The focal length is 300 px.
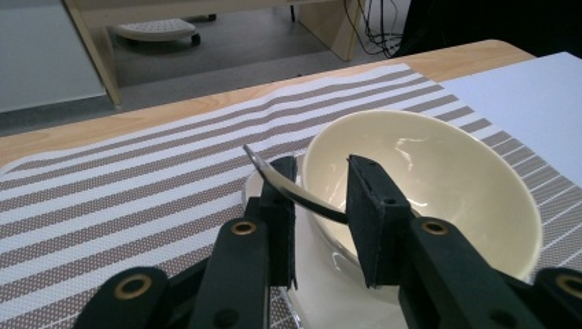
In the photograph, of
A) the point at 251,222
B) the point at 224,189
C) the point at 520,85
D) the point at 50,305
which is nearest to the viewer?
the point at 251,222

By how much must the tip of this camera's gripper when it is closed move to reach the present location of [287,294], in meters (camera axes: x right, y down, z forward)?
(-0.012, 0.069, 0.062)

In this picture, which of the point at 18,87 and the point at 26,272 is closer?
the point at 26,272

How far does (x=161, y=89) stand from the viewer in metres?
1.303

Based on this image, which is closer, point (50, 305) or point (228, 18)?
point (50, 305)

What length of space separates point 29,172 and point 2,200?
0.029 meters

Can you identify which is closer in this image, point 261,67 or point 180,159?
point 180,159

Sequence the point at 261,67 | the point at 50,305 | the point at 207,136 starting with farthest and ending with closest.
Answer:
the point at 261,67 > the point at 207,136 > the point at 50,305

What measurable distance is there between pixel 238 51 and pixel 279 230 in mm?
1649

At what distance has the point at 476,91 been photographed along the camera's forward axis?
34.9 cm

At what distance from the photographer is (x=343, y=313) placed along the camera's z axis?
0.562 feet

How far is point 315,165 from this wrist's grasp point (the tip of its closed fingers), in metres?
0.058

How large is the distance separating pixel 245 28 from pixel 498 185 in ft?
6.084

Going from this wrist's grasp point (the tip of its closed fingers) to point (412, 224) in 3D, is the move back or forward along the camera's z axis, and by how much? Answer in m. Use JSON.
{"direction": "back", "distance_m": 0.041}

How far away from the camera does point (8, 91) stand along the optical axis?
1.012 meters

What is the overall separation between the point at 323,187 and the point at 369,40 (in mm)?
1691

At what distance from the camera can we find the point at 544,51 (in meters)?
0.971

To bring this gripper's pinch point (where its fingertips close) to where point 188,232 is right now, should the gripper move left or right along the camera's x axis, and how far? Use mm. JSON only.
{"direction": "left", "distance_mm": 80}

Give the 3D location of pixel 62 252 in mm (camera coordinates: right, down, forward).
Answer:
(-145, 56, 187)

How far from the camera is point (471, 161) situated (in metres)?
0.184

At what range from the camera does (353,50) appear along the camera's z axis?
5.260 feet

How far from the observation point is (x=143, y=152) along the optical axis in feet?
0.823

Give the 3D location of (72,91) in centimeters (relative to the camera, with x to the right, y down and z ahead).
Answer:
(-82.3, -27.5, 110.7)

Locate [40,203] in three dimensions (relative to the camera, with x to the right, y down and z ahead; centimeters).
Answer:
(-17.9, 2.8, 21.1)

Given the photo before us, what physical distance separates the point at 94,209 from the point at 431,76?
0.410m

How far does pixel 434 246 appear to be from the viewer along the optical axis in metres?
0.064

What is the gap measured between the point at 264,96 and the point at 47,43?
3.475 feet
